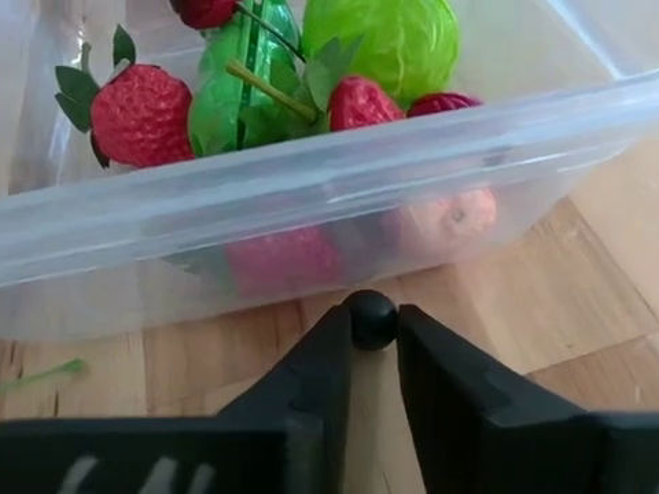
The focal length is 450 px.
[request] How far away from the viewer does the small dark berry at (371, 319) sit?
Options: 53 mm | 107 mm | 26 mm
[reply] 107 mm
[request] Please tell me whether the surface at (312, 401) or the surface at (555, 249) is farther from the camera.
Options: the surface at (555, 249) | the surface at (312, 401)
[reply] the surface at (555, 249)
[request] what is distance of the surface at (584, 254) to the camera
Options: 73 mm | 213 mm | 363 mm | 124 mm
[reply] 124 mm
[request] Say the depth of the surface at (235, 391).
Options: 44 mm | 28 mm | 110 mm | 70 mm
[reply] 110 mm
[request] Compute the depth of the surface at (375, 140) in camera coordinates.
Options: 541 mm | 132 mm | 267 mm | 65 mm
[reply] 65 mm
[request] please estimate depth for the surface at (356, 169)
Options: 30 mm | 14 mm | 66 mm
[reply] 66 mm
